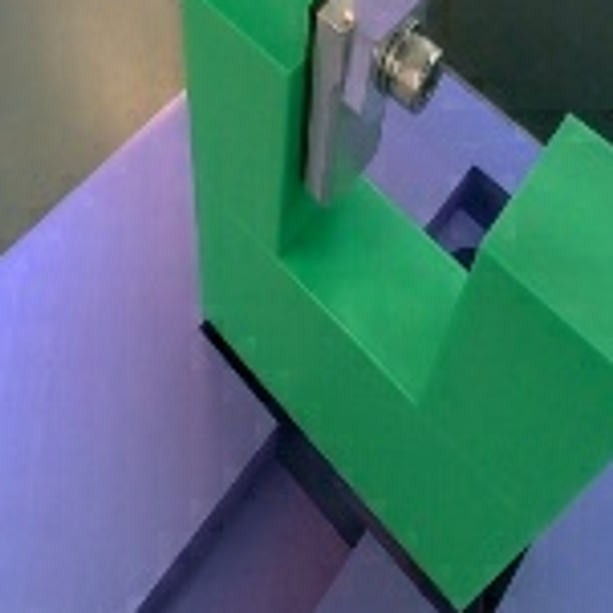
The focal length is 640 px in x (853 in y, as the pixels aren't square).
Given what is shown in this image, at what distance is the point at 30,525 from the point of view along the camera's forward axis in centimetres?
17.4

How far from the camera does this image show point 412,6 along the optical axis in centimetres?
11.0

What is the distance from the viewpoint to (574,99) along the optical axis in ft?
1.036

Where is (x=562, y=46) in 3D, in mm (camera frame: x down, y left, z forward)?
(-94, -122, 310)

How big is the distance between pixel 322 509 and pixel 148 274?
0.080 metres

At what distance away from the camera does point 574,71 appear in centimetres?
31.0

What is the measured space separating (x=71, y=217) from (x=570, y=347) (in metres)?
0.168

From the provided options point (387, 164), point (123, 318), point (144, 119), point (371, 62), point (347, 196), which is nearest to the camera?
point (371, 62)

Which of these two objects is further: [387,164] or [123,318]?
[387,164]

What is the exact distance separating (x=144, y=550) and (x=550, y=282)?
0.121m

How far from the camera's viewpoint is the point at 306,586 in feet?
0.643

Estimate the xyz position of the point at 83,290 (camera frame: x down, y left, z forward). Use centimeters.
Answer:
(-0.4, 7.4, 20.4)

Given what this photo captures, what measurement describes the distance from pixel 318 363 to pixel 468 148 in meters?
0.111

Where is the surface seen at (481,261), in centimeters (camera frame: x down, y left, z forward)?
(-0.6, -2.9, 10.8)

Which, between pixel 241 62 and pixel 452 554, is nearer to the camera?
pixel 241 62

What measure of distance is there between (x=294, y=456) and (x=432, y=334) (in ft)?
0.229

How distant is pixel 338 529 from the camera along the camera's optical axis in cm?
20.3

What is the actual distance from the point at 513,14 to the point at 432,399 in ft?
0.761

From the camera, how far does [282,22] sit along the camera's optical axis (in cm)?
12.3

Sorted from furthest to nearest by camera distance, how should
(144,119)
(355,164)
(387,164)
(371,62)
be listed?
(144,119) > (387,164) > (355,164) > (371,62)

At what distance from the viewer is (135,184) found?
0.731 feet

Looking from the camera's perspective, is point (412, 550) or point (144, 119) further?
point (144, 119)

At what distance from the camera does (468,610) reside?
196mm
